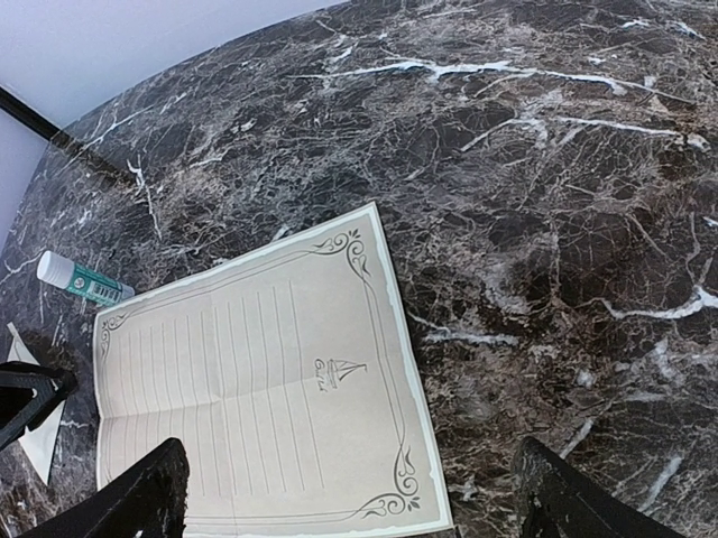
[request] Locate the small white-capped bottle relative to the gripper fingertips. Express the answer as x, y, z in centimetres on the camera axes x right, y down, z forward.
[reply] (-21.7, -5.1, 13.8)
